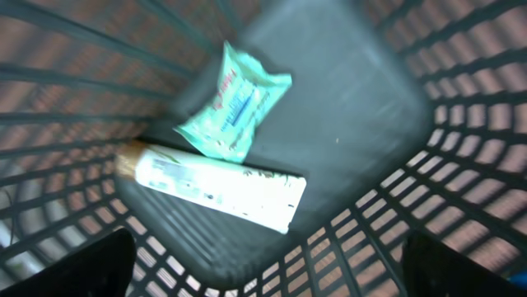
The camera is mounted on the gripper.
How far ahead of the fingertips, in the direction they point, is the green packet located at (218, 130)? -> about 19.8 centimetres
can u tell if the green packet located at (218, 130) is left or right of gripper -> left
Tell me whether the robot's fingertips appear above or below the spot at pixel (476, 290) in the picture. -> above
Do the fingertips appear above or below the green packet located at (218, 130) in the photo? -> below
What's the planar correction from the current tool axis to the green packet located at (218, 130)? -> left by 5.0 centimetres, then down by 3.7 centimetres
